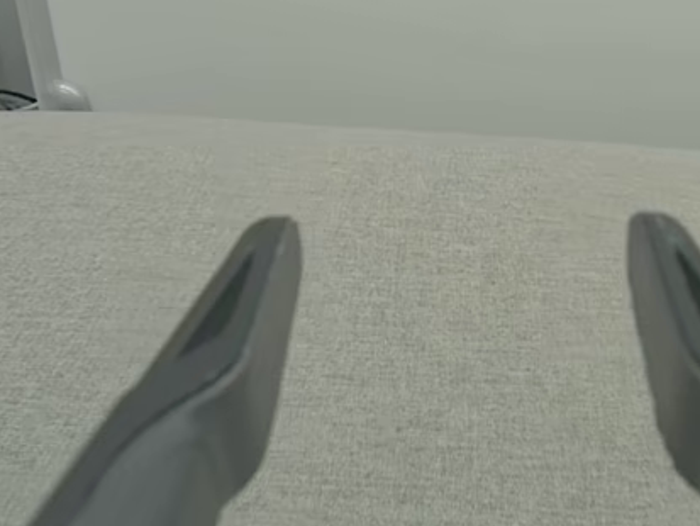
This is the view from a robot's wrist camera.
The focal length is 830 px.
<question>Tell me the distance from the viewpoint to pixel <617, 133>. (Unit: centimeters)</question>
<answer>approx. 67 cm</answer>
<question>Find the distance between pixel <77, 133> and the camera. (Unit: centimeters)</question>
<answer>approx. 46 cm</answer>
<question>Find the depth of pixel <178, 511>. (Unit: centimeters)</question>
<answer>approx. 7 cm</answer>
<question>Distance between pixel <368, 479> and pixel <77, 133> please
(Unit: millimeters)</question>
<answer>approx. 285 mm</answer>
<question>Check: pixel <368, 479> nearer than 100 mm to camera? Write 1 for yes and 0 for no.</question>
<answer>0</answer>
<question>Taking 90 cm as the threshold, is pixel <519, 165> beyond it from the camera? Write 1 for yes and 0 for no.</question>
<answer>0</answer>
